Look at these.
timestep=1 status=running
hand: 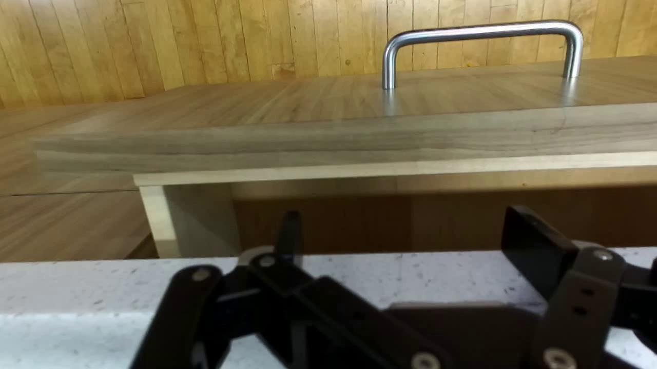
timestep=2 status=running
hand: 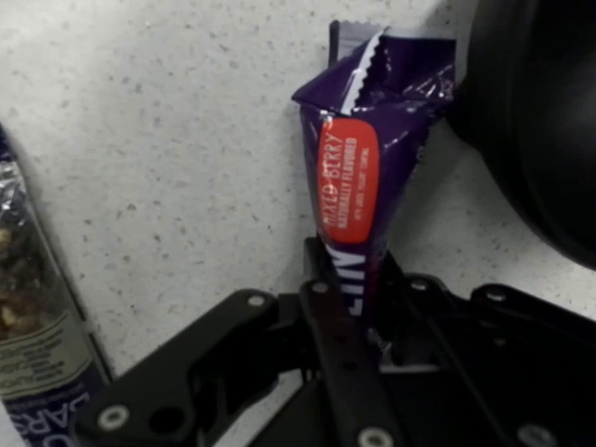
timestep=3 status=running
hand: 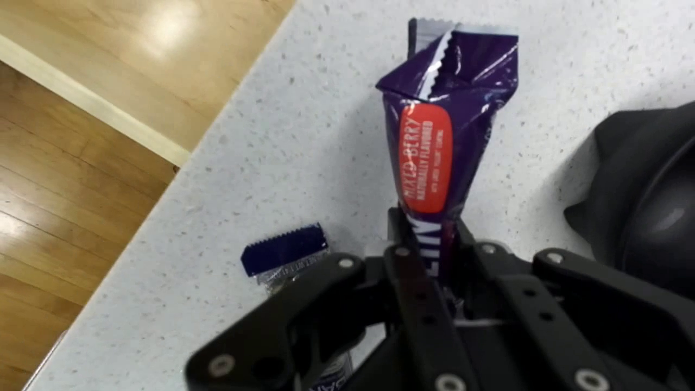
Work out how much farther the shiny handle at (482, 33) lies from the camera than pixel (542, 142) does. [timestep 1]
roughly 52 mm
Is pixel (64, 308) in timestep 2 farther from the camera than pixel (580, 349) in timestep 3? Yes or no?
yes
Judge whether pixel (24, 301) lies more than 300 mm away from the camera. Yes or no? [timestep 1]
no
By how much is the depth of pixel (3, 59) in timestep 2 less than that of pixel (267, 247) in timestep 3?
80 mm
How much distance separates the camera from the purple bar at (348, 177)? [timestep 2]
roughly 130 mm
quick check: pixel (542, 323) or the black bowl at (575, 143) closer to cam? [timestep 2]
pixel (542, 323)
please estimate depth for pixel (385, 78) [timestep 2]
roughly 126 mm
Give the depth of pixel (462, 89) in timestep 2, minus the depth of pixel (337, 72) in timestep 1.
-777 mm
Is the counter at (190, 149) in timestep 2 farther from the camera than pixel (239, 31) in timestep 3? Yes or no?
no
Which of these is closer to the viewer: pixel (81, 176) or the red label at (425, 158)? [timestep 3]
the red label at (425, 158)
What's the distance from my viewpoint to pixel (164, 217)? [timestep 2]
roughly 159 mm
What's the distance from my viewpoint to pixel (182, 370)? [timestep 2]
roughly 92 mm
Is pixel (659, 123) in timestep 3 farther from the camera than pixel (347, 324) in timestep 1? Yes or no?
yes
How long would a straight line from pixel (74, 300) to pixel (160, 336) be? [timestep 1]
roughly 97 mm
